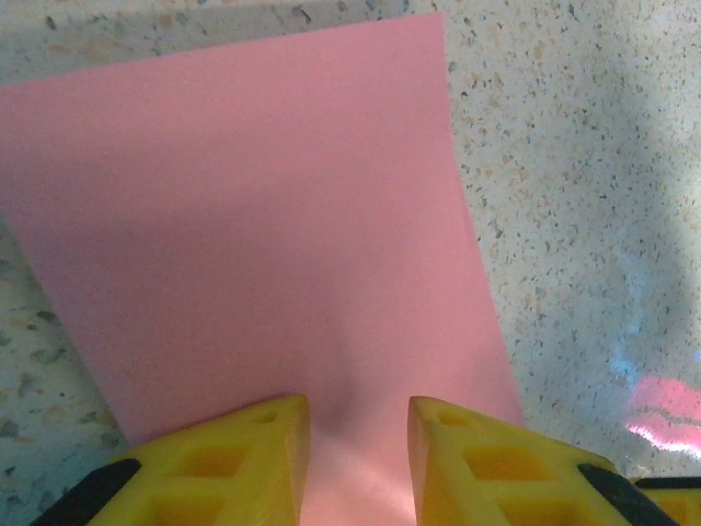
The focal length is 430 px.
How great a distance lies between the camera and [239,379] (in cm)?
8.7

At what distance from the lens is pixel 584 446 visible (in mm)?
164

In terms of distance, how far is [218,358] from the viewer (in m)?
0.08

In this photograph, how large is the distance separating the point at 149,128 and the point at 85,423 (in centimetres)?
5.2

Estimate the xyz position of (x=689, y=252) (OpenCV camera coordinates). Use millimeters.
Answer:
(174, -5, 216)

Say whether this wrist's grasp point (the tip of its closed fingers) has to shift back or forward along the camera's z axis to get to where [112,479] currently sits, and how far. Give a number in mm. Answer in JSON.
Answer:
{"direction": "back", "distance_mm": 34}

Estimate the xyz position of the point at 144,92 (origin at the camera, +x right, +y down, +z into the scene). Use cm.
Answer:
(-3.7, -3.0, 7.5)

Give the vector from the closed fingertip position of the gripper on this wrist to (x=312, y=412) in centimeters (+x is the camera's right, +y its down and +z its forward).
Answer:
(-1.0, 0.0, 0.5)

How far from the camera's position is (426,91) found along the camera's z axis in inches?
4.42

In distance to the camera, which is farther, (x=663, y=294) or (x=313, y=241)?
(x=663, y=294)

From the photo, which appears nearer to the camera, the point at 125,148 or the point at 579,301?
the point at 125,148

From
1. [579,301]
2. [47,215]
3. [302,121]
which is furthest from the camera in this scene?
[579,301]

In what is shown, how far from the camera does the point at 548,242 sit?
14.6 cm

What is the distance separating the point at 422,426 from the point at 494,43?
0.366 feet

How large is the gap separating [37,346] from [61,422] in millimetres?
13

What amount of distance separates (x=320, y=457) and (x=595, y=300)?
0.13m

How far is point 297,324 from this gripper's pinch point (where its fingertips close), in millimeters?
24

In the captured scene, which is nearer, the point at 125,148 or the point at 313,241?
the point at 125,148

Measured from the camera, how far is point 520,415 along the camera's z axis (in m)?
0.14

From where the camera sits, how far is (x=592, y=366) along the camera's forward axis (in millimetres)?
165

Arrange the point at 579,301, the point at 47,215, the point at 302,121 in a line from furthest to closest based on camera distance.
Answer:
the point at 579,301 > the point at 302,121 > the point at 47,215

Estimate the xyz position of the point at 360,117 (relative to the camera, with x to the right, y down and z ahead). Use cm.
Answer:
(0.2, -3.4, 10.1)

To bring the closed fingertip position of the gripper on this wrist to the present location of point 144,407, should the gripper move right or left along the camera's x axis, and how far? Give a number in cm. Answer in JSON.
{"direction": "left", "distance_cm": 3.9}

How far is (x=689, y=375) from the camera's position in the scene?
222 mm

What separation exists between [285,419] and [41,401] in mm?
40

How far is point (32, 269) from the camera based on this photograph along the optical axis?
0.07 meters

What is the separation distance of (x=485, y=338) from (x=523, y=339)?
0.061 ft
